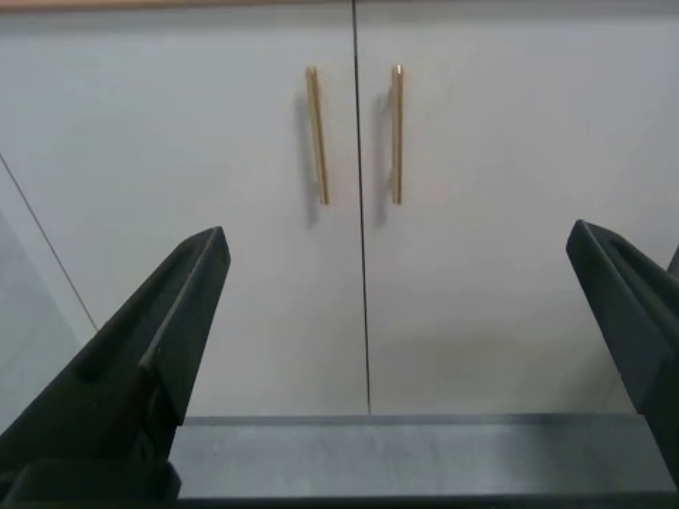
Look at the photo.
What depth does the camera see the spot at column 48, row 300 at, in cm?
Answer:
65.8 cm
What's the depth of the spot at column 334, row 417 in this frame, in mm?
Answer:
947 mm
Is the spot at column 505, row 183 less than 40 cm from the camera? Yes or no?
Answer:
no
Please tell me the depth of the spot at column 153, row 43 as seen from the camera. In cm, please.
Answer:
44.6 cm
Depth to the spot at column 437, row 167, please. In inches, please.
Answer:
20.5 in
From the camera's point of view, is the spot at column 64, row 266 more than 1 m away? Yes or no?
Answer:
no
